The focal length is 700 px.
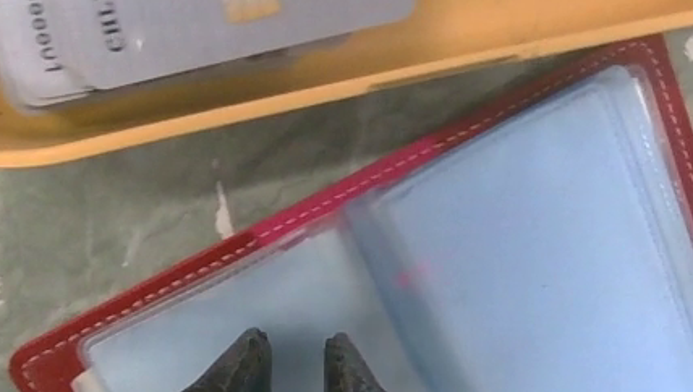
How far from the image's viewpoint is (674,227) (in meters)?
0.16

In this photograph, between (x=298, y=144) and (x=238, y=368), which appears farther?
(x=298, y=144)

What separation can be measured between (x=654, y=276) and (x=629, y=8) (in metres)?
0.06

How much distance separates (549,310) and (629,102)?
0.05 metres

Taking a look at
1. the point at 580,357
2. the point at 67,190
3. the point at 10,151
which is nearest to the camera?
the point at 10,151

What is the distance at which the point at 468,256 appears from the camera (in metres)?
0.15

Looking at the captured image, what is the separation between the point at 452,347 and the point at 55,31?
102 mm

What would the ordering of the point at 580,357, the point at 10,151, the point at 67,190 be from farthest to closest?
1. the point at 580,357
2. the point at 67,190
3. the point at 10,151

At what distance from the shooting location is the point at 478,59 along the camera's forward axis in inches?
4.34

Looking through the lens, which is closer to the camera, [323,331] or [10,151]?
[10,151]

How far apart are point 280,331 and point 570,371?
6.9 centimetres

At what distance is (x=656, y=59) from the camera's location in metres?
0.16

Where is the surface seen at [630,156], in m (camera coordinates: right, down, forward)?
(0.061, -0.008, 0.155)

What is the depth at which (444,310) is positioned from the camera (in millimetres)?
154

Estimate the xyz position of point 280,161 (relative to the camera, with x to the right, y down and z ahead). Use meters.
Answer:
(-0.014, -0.007, 0.150)

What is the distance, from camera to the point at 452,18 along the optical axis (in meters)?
0.15

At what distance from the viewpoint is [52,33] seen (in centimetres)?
10.9

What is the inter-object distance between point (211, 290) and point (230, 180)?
0.077 feet

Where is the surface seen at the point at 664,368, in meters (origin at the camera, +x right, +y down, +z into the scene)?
(0.076, 0.041, 0.166)

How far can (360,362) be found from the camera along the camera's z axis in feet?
0.39

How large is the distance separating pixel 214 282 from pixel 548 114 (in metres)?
0.08

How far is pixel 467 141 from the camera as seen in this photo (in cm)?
15.1

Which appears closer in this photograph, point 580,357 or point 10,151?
point 10,151
